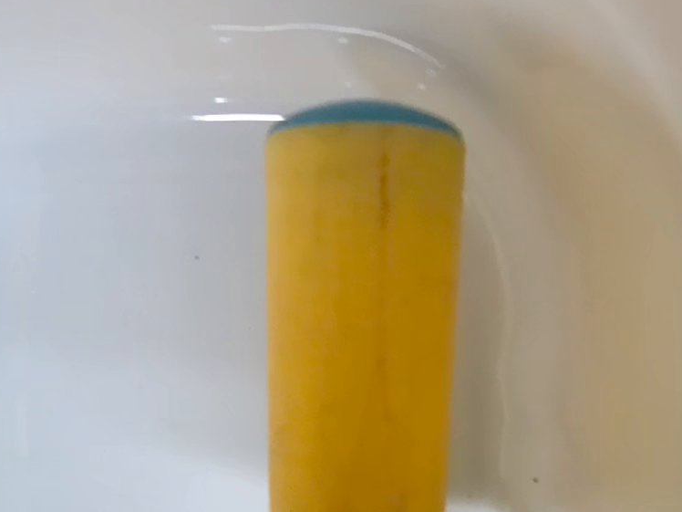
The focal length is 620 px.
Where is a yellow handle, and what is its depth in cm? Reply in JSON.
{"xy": [332, 329], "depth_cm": 7.1}
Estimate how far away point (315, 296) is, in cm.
7.1
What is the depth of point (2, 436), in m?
0.124
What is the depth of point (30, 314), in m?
0.118
